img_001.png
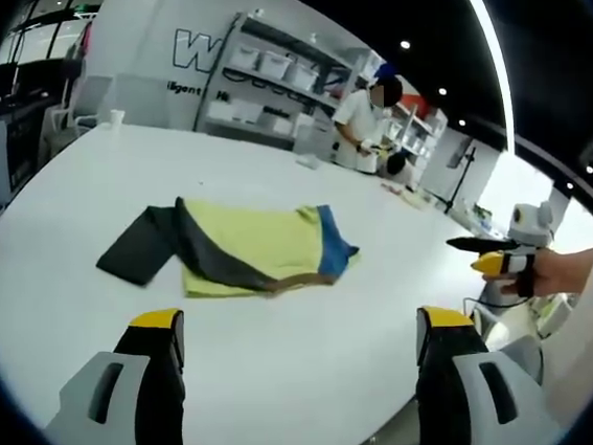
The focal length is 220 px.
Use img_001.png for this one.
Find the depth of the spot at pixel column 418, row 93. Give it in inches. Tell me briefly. Roughly 145.5 inches from the viewpoint.
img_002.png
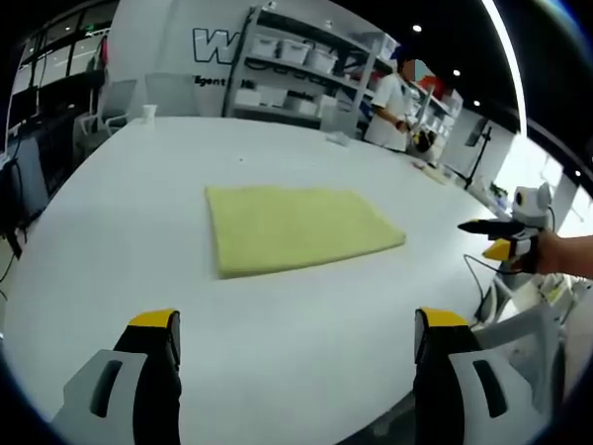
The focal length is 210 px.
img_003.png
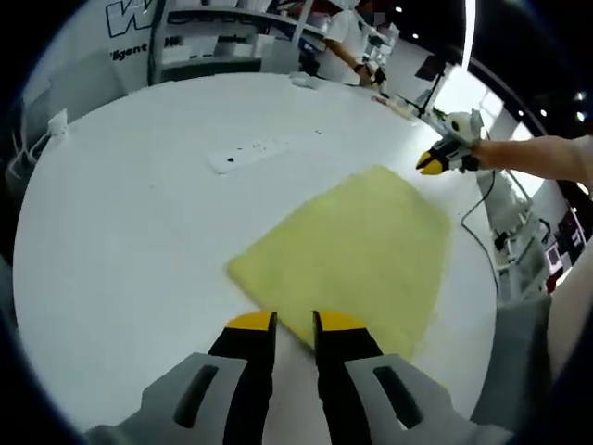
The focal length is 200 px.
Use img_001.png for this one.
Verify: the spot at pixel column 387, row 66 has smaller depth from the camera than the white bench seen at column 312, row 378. Nope.
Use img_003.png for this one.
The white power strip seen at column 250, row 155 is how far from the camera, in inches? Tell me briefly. Around 11.5 inches.
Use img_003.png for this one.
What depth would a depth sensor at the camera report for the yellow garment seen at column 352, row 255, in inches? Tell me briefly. About 8.7 inches.
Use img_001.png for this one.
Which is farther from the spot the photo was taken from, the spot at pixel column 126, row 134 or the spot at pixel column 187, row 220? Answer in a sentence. The spot at pixel column 126, row 134 is deeper.
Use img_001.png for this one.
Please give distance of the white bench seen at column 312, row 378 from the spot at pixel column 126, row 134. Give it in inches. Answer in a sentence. The distance is about 37.5 inches.
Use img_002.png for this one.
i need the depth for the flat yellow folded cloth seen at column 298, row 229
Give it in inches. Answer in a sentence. It's 13.7 inches away.
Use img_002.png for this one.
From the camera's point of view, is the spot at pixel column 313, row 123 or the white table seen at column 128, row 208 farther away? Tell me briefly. Farther: the spot at pixel column 313, row 123
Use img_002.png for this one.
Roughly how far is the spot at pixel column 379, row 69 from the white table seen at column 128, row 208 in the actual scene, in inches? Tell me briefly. Close to 135.8 inches.
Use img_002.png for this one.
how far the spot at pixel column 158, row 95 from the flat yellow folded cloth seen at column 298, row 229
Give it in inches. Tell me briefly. 43.1 inches or so.
